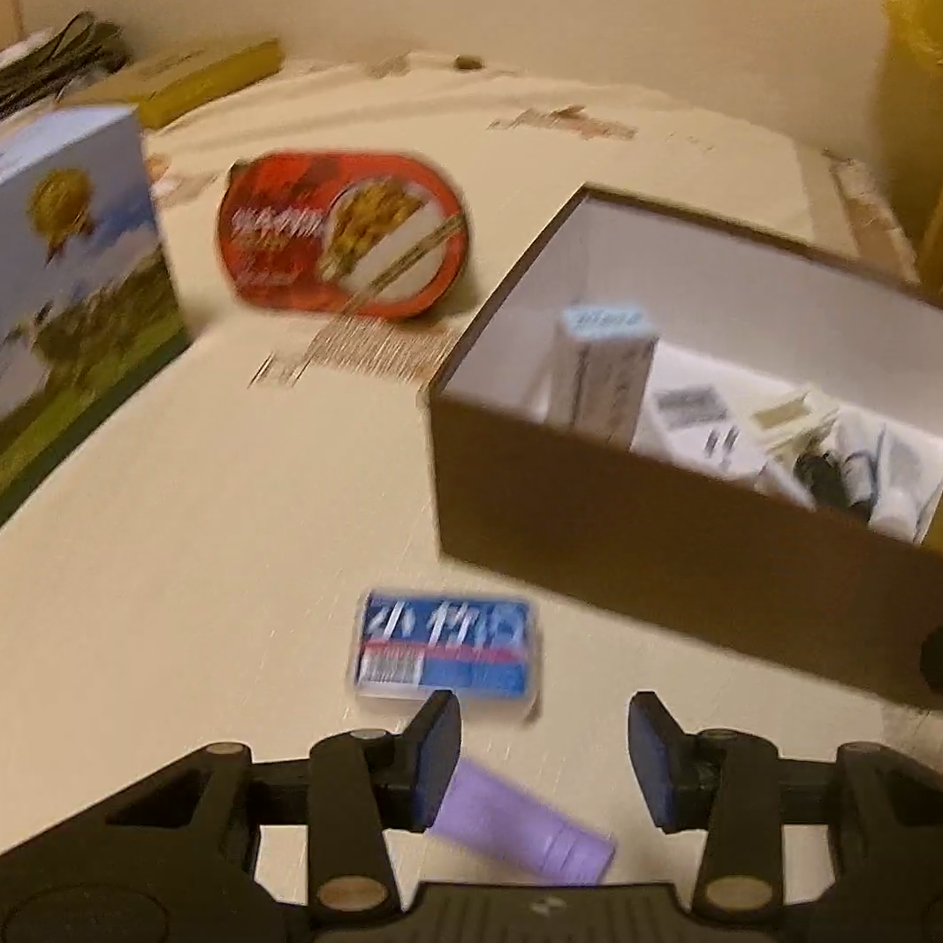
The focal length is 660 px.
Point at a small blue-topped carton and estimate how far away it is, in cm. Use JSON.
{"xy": [598, 373], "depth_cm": 28.6}
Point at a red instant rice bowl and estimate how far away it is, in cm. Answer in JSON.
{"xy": [342, 236], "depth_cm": 43.6}
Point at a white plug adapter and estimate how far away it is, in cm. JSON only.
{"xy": [687, 422], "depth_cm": 38.2}
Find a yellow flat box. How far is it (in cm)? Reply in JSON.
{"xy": [205, 77], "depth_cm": 79.2}
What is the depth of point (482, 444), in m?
0.27
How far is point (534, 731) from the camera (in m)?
0.30
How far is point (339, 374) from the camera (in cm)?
43.6
